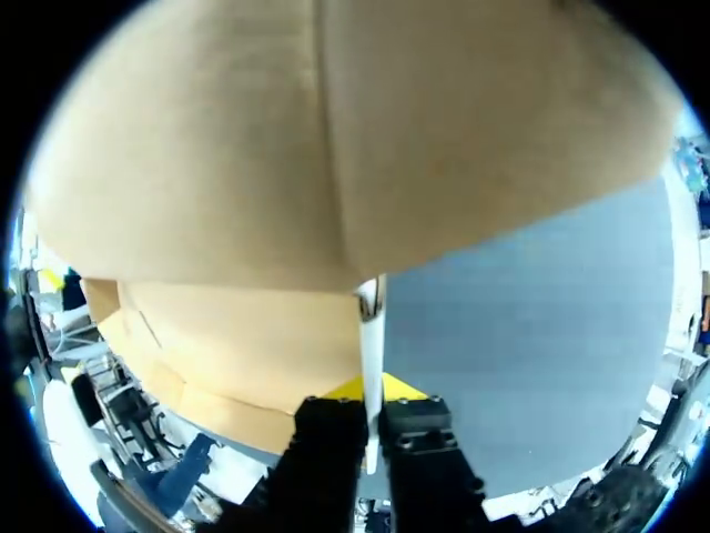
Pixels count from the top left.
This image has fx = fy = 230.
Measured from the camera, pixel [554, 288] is 0.149 m away.
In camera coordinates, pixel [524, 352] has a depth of 0.155 m.
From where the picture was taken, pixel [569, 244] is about 0.144 m away.
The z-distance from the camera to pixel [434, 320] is 0.166 m.
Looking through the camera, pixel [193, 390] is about 0.155 m away.
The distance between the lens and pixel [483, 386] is 0.162 m.
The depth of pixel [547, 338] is 0.151 m.
